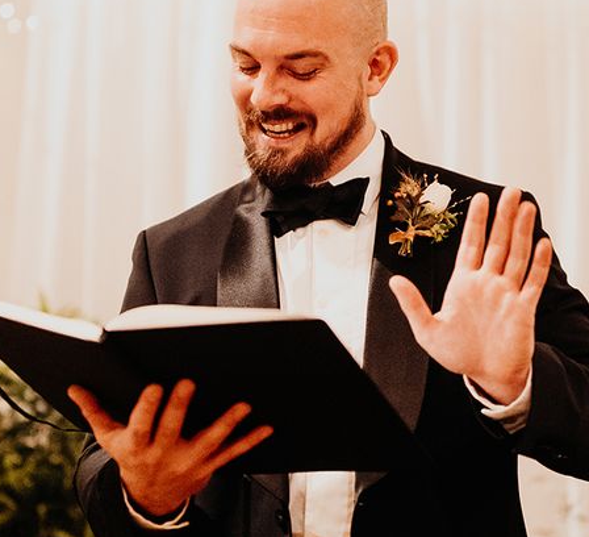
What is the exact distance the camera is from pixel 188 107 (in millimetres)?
4564

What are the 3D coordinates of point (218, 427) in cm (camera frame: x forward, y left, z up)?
(137, 8, -17)

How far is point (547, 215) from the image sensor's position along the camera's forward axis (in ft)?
13.4

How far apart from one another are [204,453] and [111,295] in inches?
125

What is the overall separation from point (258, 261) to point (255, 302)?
76 millimetres

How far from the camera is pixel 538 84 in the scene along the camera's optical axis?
4241 millimetres

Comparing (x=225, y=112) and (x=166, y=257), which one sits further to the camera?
(x=225, y=112)

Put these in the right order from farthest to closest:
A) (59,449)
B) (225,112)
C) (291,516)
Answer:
1. (225,112)
2. (59,449)
3. (291,516)

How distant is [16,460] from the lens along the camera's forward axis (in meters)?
3.68

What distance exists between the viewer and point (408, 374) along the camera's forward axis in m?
1.57

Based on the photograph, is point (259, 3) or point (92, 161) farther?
point (92, 161)

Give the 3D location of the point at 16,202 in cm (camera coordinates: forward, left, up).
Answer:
(466, 103, 24)

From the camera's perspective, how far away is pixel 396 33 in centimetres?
440

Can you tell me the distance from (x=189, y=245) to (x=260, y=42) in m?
0.31

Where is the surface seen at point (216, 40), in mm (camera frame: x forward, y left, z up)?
(4561, 281, 818)

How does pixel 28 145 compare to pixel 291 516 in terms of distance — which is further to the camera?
pixel 28 145

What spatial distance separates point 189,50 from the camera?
4.63 m

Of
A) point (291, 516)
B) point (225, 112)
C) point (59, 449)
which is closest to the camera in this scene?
point (291, 516)

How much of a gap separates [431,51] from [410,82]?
135 mm

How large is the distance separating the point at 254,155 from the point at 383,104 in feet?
8.28

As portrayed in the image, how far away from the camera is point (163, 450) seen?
4.58 feet

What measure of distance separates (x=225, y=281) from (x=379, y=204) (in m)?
0.25

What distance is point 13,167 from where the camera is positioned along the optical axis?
4948mm
